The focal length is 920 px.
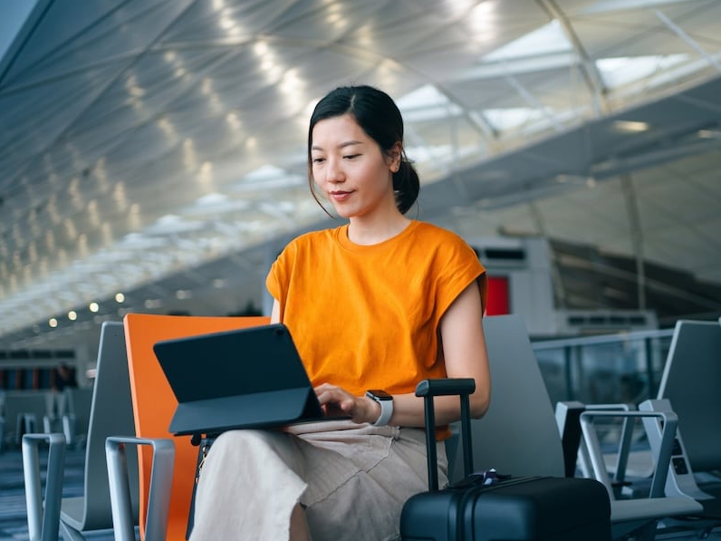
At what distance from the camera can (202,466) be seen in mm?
2240

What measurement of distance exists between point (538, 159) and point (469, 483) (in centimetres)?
2465

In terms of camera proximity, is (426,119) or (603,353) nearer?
(603,353)

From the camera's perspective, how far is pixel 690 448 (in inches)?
173

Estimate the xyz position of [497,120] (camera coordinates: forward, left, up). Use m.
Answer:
(29.00, -4.36, 4.75)

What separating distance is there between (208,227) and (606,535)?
4431 centimetres

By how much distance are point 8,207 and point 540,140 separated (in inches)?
641

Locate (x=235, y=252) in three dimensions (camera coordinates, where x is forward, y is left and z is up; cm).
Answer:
(4604, 617, 90)

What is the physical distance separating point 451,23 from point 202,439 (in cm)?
2003

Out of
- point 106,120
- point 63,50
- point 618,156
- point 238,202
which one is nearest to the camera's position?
point 63,50

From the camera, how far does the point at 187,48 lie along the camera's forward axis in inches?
724

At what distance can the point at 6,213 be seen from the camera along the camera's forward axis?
30.0 meters

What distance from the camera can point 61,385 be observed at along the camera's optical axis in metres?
25.8

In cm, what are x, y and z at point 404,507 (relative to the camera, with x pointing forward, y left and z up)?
(210, -10, -54)

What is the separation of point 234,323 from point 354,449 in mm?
1626

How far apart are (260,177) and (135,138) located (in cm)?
1085

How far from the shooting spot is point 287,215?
4107cm

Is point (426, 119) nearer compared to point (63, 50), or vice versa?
point (63, 50)

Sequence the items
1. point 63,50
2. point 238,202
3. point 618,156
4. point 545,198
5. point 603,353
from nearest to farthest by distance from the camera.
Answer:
point 603,353 → point 63,50 → point 618,156 → point 545,198 → point 238,202

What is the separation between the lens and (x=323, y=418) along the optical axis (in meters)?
1.99

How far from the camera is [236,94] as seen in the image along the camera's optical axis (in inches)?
941

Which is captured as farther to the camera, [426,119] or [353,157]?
[426,119]

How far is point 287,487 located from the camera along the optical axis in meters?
1.95
